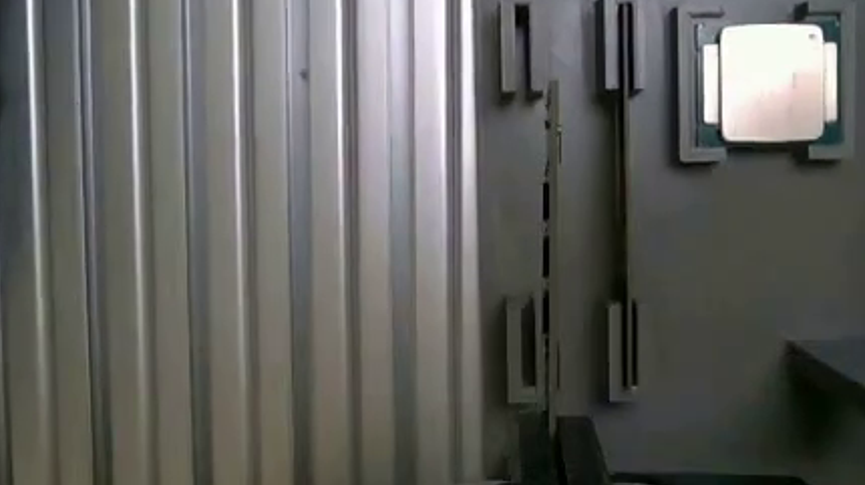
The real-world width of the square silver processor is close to 0.049 metres.
